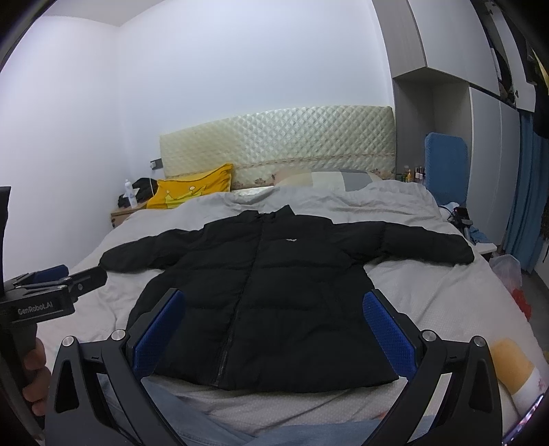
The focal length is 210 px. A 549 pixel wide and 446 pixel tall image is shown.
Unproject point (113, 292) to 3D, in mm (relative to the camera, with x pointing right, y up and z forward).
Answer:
(-527, -211, 528)

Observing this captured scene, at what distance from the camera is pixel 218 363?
0.238m

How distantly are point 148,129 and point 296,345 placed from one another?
6.083 feet

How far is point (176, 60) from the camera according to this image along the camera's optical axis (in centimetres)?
111.3

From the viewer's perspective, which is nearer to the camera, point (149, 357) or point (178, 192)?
point (149, 357)

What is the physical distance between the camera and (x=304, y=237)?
0.606 m

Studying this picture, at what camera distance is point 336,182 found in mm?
1049

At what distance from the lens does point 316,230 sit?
628mm

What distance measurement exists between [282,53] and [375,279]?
146.2 cm

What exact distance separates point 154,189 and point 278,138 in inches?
40.77

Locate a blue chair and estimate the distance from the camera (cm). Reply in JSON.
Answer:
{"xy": [446, 164], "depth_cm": 80.8}

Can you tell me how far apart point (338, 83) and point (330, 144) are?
0.464 m

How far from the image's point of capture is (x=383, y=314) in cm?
8.5

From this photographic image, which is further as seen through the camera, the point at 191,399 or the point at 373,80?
the point at 373,80

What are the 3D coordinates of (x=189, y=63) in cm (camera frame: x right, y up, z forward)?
(-62.4, 125.4, 113.0)

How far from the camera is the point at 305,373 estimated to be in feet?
0.774

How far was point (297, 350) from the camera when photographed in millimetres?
274

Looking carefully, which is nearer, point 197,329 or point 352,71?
point 197,329
